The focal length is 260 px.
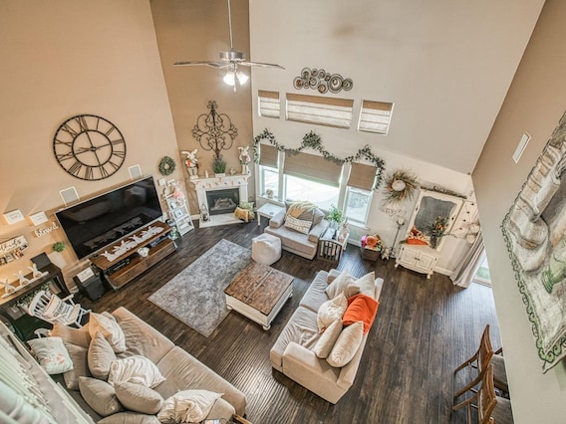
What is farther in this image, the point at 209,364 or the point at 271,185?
the point at 271,185

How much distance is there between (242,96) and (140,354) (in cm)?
489

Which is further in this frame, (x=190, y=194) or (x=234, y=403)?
(x=190, y=194)

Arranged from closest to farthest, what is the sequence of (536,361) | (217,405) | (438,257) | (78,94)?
(536,361), (217,405), (78,94), (438,257)

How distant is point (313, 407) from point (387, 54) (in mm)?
5213

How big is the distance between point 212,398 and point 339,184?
4282mm

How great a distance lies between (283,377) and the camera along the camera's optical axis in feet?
11.6

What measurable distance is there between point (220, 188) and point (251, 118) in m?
1.78

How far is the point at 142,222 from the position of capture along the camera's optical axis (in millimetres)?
5381

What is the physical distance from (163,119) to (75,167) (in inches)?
73.5

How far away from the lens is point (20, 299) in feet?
12.4

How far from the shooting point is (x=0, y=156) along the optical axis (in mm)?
3536

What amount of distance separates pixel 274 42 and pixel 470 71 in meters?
3.28

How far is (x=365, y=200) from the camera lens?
563cm

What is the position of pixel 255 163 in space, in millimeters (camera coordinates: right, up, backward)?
(-657, 1171, -6396)

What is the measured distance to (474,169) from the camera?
4255 millimetres

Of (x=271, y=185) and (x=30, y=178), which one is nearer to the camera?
(x=30, y=178)

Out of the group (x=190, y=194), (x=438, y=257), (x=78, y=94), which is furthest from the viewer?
(x=190, y=194)

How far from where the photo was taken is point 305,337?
11.8 feet

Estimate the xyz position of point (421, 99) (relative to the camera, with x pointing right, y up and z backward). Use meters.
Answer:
(2.24, 1.84, -4.24)

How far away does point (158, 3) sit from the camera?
4623 millimetres

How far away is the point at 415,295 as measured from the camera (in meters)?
4.82

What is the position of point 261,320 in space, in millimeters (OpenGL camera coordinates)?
(-328, -1685, -4094)
